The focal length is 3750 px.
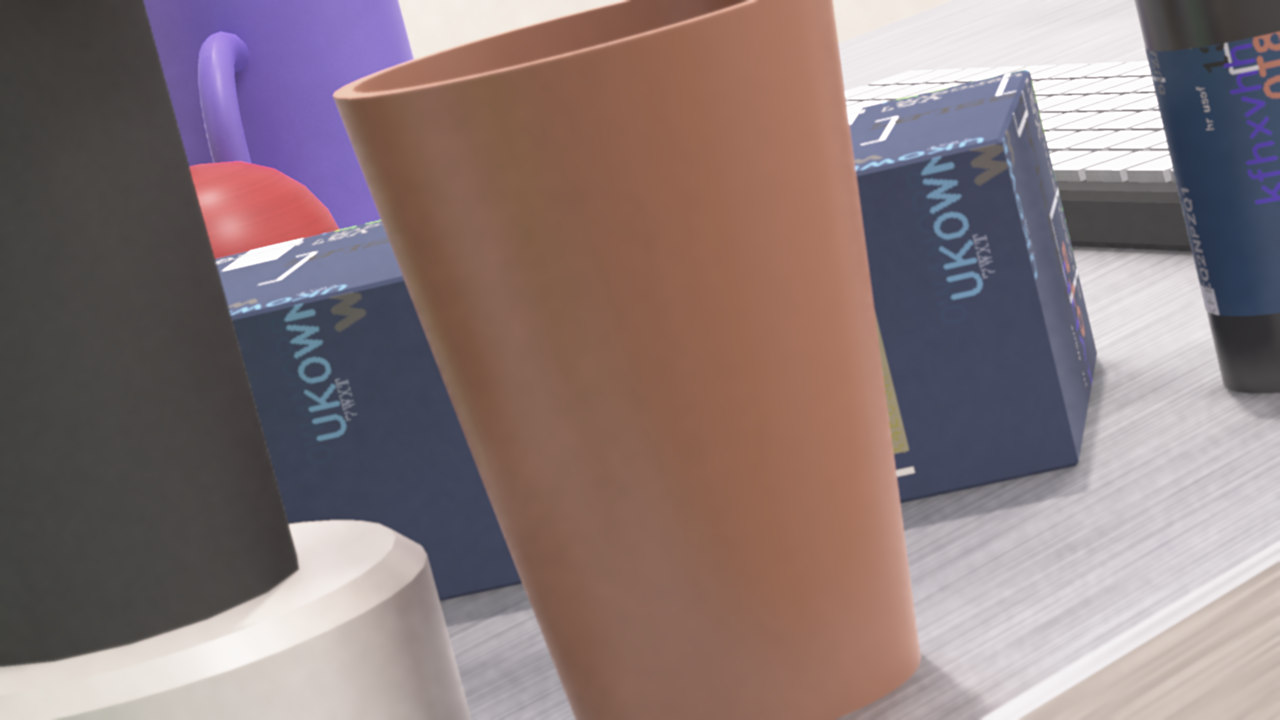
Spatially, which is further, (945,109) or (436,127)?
(945,109)

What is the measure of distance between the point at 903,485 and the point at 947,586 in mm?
68

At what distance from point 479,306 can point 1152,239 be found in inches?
14.02

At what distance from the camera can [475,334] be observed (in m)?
0.542

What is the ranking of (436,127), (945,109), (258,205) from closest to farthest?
(436,127), (945,109), (258,205)

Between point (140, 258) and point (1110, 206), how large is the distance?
0.372 m

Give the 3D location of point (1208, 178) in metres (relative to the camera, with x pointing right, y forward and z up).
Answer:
(0.104, 0.686, 0.033)

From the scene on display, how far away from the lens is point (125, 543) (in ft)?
1.821

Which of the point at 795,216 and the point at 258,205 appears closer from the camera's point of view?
the point at 795,216

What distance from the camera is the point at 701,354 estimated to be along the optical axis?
53.3 cm

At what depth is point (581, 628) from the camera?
0.553 meters

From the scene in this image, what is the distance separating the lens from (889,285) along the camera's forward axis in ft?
2.198

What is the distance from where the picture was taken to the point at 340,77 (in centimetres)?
104.4

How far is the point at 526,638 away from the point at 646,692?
0.335 ft

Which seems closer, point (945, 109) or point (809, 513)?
point (809, 513)

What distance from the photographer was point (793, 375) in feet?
1.771

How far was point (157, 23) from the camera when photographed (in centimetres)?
104.2

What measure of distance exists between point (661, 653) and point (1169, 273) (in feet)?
1.038

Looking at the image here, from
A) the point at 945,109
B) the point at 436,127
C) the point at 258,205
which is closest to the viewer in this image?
the point at 436,127

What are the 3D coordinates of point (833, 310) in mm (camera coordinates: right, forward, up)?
(28, 545, 7)

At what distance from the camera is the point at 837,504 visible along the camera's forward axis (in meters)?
0.547

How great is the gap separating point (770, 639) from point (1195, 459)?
0.136 m

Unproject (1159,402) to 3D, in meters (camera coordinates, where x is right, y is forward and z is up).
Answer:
(0.098, 0.707, -0.008)
